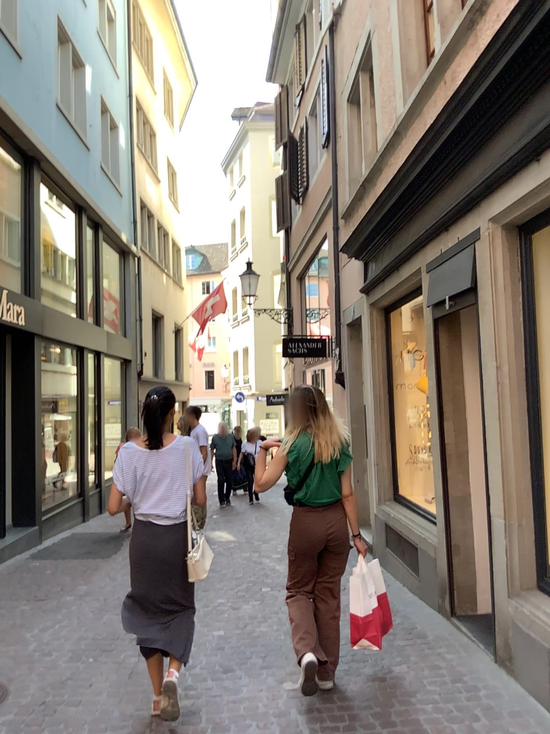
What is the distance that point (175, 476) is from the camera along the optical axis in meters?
3.11

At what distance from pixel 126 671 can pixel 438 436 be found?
2602 mm

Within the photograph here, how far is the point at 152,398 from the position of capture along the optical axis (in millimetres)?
3027

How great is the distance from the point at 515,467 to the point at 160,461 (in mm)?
1899

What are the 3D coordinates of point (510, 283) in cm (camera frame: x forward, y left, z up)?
(337, -129, 45)

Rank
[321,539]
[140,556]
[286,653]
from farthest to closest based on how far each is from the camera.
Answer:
[286,653] > [321,539] > [140,556]

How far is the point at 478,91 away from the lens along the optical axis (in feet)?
10.4

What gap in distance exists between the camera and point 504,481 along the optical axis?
3.37 m

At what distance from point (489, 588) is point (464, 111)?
9.40 ft

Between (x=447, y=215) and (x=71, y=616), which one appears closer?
(x=447, y=215)

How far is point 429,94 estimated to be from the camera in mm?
3971

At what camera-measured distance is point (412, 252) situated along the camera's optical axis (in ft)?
15.9

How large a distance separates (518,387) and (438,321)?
1248 millimetres

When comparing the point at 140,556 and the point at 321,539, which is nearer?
the point at 140,556

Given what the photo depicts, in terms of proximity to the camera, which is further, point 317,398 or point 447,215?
point 447,215

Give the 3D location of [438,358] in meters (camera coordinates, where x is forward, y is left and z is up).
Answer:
(4.53, -1.20, 0.05)

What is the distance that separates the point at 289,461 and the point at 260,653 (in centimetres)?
140

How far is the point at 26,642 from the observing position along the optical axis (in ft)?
13.8

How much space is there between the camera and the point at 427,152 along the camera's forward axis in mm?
3871

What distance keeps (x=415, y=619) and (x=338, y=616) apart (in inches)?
50.0

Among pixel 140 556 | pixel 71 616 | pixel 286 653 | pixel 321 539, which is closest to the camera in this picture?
pixel 140 556

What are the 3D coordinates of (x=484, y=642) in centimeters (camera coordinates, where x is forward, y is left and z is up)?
(384, -131, -174)

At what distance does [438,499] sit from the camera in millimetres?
4508
